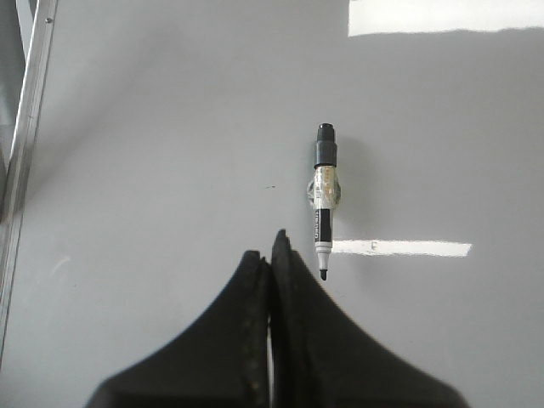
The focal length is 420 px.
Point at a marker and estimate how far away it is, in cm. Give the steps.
Pixel: (324, 189)
Opposite edges: (310, 199), (337, 203)
Size in the image = √((337 − 310)² + (203 − 199)²) = 27 px
Physical size ≈ 2.4 cm
Distance = focal length × physical size ÷ size in the image = 420 × 2.4 ÷ 27 = 37.3 cm
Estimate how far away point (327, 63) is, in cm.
40.7
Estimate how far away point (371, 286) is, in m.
0.36
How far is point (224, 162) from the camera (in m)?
0.39
